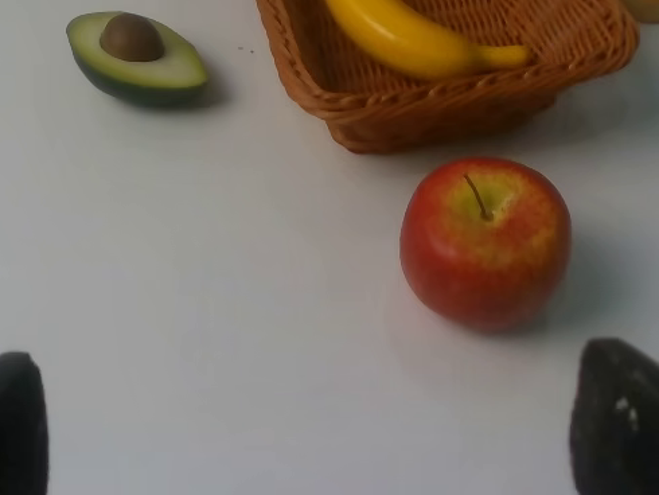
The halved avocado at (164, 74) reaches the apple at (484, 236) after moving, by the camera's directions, 162 millimeters right, 88 millimeters down and 121 millimeters back.
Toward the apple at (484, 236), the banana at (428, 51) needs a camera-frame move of 7 millimeters right, 99 millimeters down and 105 millimeters back.
